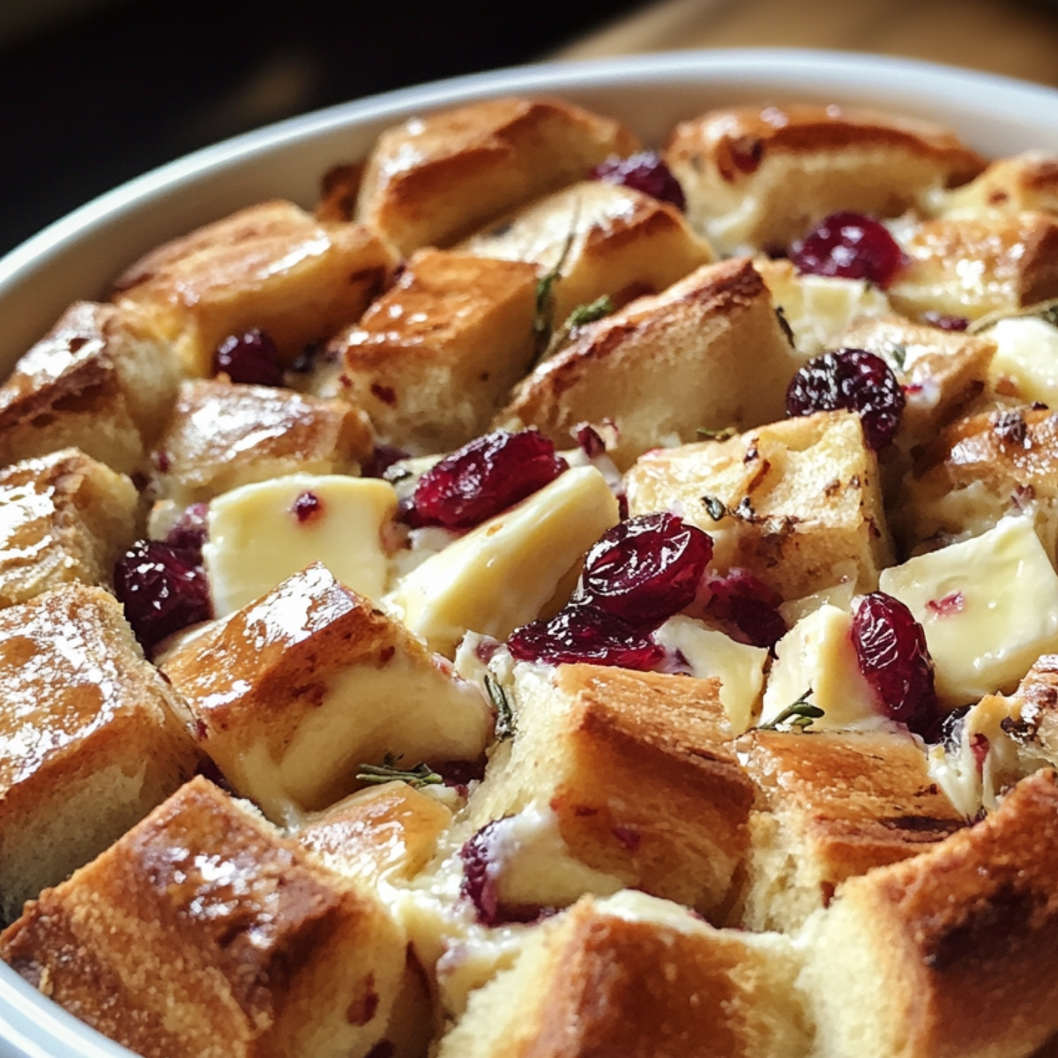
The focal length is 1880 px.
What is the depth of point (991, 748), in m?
0.193
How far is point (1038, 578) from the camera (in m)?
0.203
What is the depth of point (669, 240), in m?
0.253
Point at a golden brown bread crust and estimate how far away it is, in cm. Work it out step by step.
Pixel: (257, 281)
Endpoints: (117, 301), (395, 260)
Size in the image = √((395 - 117)² + (301 - 260)²) = 281 px
True size ≈ 3.8 cm
Distance = focal length · true size / size in the image = 1880 · 3.8 / 281 = 25.4 cm
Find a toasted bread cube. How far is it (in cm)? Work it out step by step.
Pixel: (321, 694)
Endpoints: (162, 668), (488, 713)
Size in the image = √((488 - 162)² + (713 - 668)²) = 329 px
True size ≈ 3.4 cm
Distance = focal length · true size / size in the image = 1880 · 3.4 / 329 = 19.4 cm
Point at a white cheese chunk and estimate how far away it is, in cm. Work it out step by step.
Pixel: (506, 564)
Endpoints: (411, 629), (609, 490)
Size in the image = √((609 - 411)² + (629 - 490)²) = 242 px
True size ≈ 2.7 cm
Distance = focal length · true size / size in the image = 1880 · 2.7 / 242 = 21.0 cm
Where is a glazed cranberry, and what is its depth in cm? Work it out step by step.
Pixel: (482, 480)
Endpoints: (404, 517), (552, 449)
Size in the image = √((552 - 404)² + (517 - 449)²) = 163 px
True size ≈ 1.9 cm
Distance = focal length · true size / size in the image = 1880 · 1.9 / 163 = 21.9 cm
